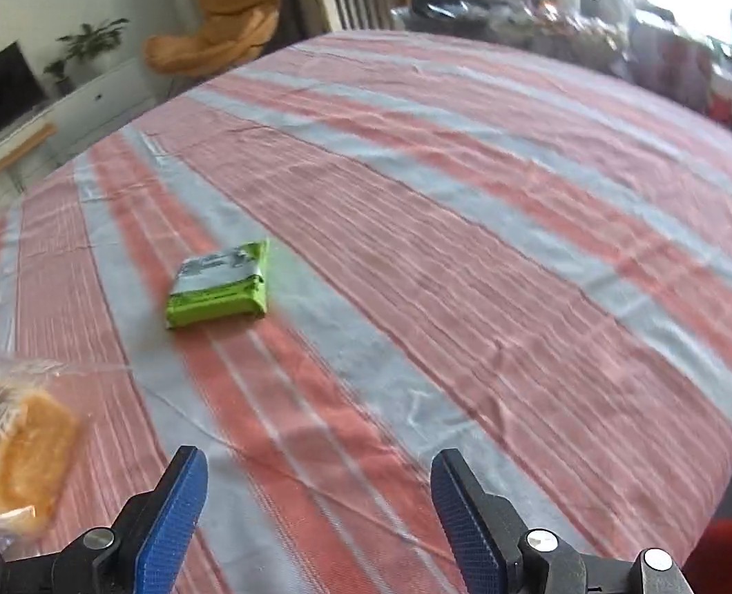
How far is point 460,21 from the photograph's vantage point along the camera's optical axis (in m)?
0.689

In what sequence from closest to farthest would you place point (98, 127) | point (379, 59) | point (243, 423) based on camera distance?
point (243, 423) < point (379, 59) < point (98, 127)

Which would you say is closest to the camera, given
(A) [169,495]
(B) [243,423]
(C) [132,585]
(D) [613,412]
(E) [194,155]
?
(C) [132,585]

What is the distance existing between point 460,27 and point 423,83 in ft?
1.457

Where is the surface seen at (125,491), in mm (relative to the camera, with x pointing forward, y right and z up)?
(146, -101, -81)

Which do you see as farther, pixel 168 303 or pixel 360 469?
pixel 168 303

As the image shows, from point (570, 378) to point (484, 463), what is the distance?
0.051m

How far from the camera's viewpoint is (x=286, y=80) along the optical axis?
480 millimetres

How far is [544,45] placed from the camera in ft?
1.867

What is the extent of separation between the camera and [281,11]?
2.055 meters

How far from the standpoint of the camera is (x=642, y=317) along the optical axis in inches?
6.70

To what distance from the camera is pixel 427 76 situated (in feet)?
1.353

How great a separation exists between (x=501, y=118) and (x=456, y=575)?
32.3 cm

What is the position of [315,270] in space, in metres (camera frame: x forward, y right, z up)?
(0.221, -0.026, 0.014)

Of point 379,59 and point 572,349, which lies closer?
point 572,349

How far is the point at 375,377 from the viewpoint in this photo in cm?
17.1

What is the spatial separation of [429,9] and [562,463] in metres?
0.876

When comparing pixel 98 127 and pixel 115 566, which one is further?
pixel 98 127

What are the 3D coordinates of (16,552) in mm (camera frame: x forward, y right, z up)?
(123, -164, -118)

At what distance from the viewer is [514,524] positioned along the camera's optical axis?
7.7 cm

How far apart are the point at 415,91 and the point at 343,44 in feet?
0.923

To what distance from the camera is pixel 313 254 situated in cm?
23.0

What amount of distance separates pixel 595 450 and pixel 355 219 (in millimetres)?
177
